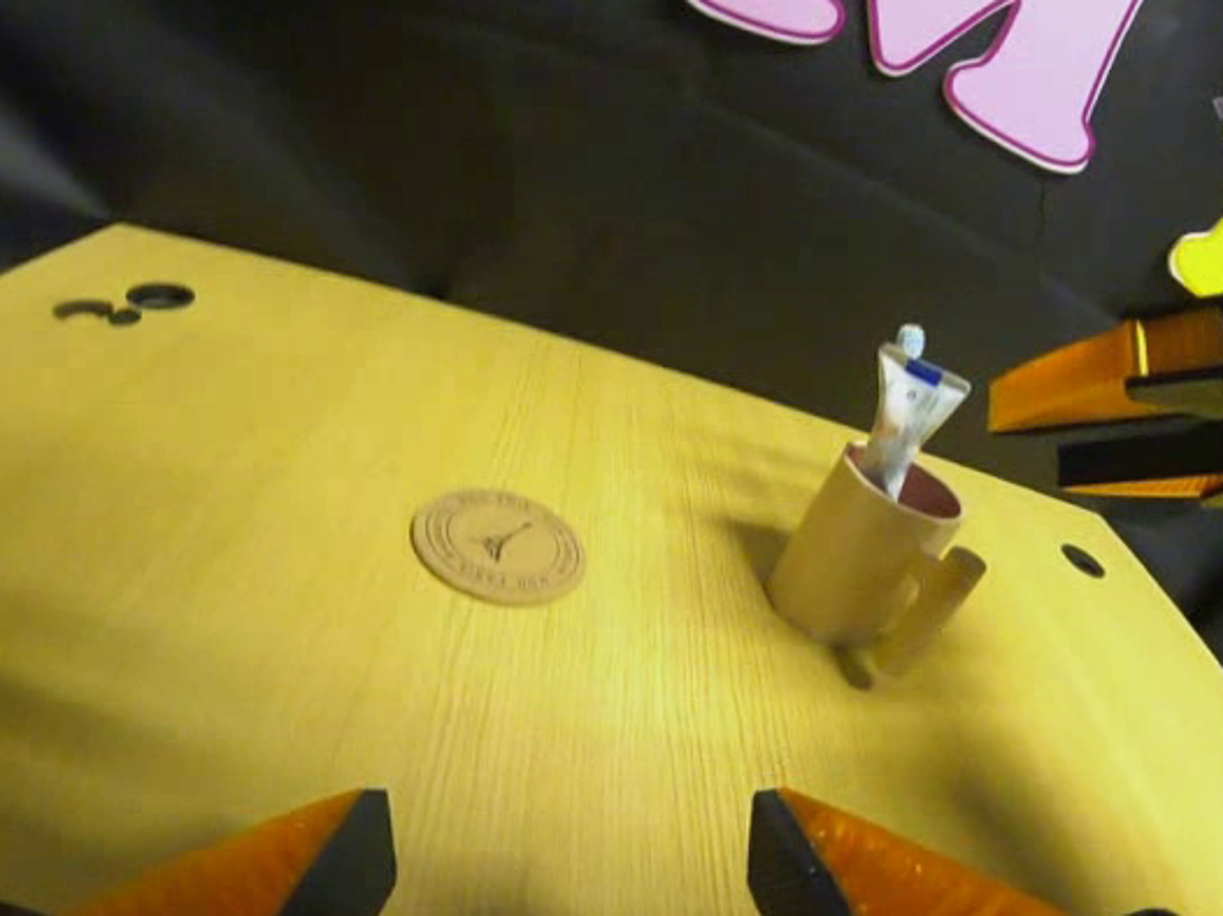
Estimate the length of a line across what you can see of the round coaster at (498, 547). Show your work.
Real size ~ 8.8 cm
Edge pixels: (412, 547), (582, 547)
Size in pixels = 582 - 412 = 170 px
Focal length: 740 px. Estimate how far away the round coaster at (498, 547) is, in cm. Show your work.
Distance = focal length * real size / size in pixels = 740 * 8.8 / 170 = 38.3 cm
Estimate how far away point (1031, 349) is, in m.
0.57
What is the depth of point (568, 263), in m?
0.57
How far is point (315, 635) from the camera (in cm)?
28.4
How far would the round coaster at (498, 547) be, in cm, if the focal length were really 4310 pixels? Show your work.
Distance = focal length * real size / size in pixels = 4310 * 8.8 / 170 = 223.1 cm
